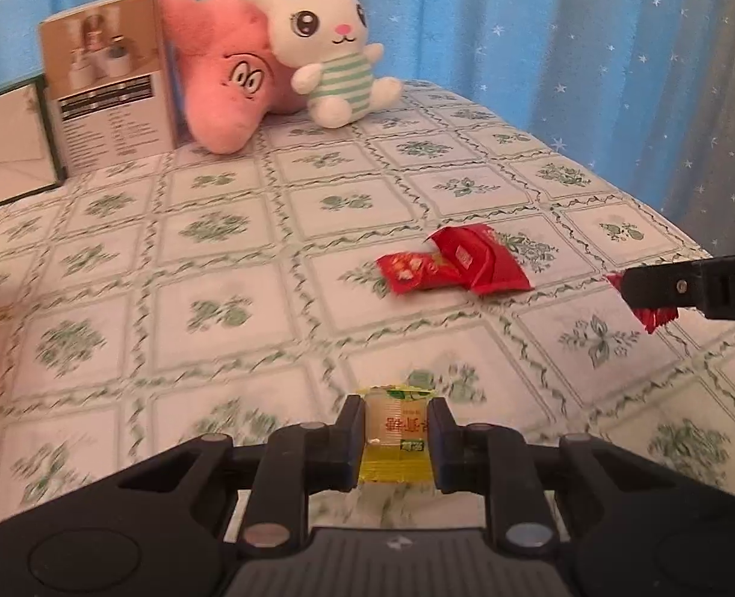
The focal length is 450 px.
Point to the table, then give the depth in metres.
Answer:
[265, 301], 0.256 metres

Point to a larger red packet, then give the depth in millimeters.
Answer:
(486, 263), 251 millimeters

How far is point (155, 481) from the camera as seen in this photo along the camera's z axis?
0.077 metres

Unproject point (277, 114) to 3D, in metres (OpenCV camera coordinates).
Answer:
(-0.110, -0.220, 0.501)

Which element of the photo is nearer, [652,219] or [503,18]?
[652,219]

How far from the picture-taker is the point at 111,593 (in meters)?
0.043

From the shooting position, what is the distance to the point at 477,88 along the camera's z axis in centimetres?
71.8

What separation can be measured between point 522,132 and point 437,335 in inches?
12.99

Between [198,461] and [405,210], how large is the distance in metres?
0.269

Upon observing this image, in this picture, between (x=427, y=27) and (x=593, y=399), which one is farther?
(x=427, y=27)

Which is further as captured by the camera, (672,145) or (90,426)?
(672,145)

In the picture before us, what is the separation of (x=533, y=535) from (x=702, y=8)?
1.018m

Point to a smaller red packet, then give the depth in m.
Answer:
(416, 271), 0.254 m

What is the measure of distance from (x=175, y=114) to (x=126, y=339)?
1.022ft

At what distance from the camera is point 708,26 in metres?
0.588

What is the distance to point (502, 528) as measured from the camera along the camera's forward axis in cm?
6.1

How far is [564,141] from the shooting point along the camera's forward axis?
0.758 metres

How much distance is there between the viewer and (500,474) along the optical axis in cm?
7.8

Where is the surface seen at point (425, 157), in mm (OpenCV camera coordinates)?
(53, -131, 402)

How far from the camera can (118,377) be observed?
0.698ft
